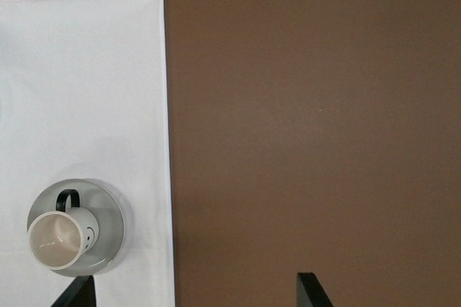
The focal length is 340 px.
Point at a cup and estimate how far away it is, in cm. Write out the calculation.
Pixel: (62, 234)
Edge pixels: (44, 213), (84, 252)
Size in pixels = √((84 − 44)² + (252 − 213)²) = 56 px
Real size ≈ 9.6 cm
Distance = focal length × real size / size in pixels = 340 × 9.6 / 56 = 58.3 cm
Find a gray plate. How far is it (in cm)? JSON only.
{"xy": [97, 200], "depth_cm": 63.7}
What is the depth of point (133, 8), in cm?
64.4
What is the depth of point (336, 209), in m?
0.63
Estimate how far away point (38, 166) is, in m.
0.65
